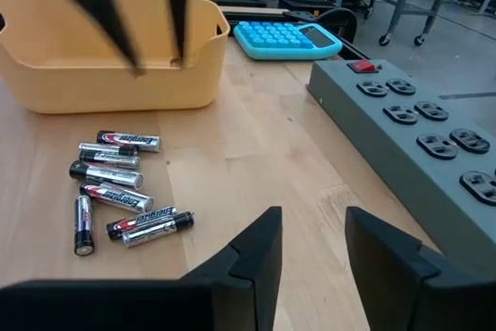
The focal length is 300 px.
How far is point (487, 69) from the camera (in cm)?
301.6
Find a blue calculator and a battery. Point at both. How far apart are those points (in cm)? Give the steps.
Blue calculator: at (271, 40), depth ~ 42.7 cm
Battery: at (106, 192), depth ~ 20.5 cm
Gap in the image plane ~ 22.2 cm
Depth gap = 42.7 - 20.5 = 22.2 cm
Total distance = sqrt(gap in the image plane**2 + depth gap**2) = sqrt(22.2**2 + 22.2**2) = 31.4 cm
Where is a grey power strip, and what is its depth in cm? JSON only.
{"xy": [476, 229], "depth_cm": 18.8}
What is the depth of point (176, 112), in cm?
30.5
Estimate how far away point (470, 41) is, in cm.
373.6
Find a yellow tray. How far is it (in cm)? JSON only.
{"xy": [48, 44], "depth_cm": 32.5}
